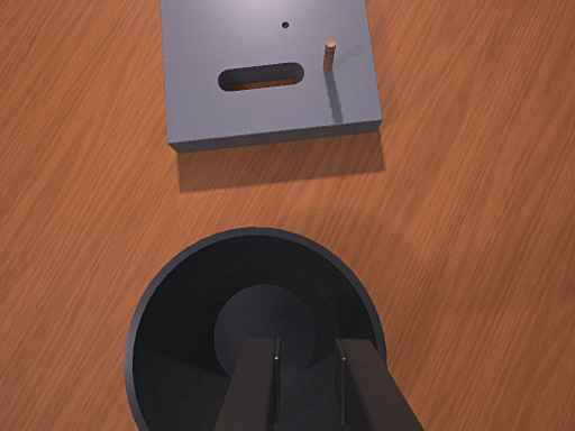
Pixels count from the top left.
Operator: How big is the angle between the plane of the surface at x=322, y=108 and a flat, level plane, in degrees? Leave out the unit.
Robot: 0
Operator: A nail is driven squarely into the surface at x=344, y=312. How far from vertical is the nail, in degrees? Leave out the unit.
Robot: 61
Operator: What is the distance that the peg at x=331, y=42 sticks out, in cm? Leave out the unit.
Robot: 2.5
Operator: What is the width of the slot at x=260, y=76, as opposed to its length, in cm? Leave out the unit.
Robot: 1.5
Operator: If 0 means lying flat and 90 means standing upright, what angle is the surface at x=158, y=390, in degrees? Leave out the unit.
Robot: 64
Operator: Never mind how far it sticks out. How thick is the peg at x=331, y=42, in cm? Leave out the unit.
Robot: 0.6
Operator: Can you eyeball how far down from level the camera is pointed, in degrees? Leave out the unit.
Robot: 82
